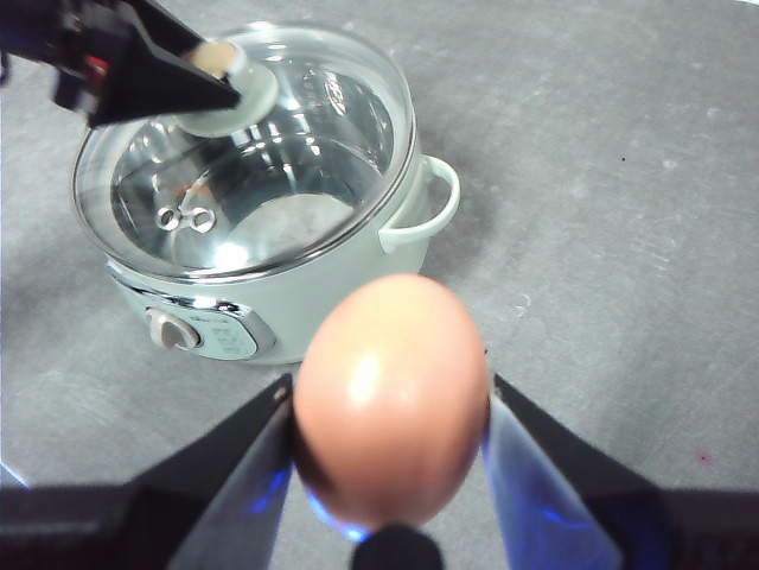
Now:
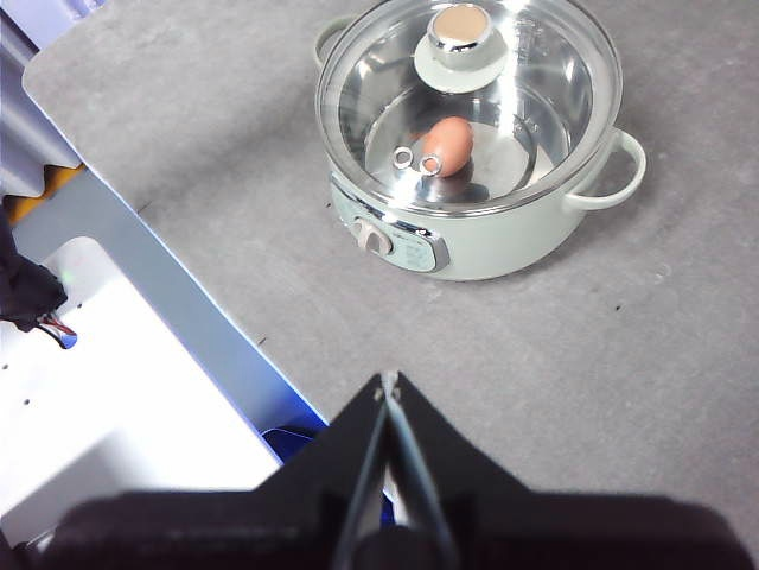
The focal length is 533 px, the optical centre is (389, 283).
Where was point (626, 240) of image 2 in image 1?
[478, 277]
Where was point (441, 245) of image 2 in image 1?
[256, 320]
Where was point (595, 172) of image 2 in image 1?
[411, 201]
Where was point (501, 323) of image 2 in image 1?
hidden
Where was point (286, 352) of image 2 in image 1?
hidden
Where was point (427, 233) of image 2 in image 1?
[233, 307]
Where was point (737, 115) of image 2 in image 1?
[555, 137]
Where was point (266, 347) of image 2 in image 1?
hidden
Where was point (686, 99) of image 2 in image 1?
[504, 132]
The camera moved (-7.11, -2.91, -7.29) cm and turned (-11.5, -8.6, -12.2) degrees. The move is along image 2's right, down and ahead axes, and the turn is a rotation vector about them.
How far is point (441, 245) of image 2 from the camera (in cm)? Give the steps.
Same point in image 1: (256, 320)
Lens distortion: small
With the camera's turn undone = (256, 320) rotated by (11.5, 8.6, 12.2) degrees = (344, 193)
Shift in x = 344 - 441 = -97 px
Pixels from centre = 344 - 389 = -45 px
Depth = (focal length * move right - pixels from centre * move ahead) / shift = (533 * (-7.11) - (-45) * (-7.29)) / (-97) = (-3789.63 - 328.05) / (-97) = -4117.68 / (-97) = 42.5 cm
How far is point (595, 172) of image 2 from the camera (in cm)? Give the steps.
Same point in image 1: (411, 201)
Lens distortion: small
With the camera's turn undone = (411, 201) rotated by (11.5, 8.6, 12.2) degrees = (525, 100)
Shift in y = 100 - 172 = -72 px
Pixels from centre = 100 - 283 = -183 px
Depth = (focal length * move down - pixels from centre * move ahead) / shift = (533 * (-2.91) - (-183) * (-7.29)) / (-72) = (-1551.03 - 1334.07) / (-72) = -2885.1 / (-72) = 40.1 cm
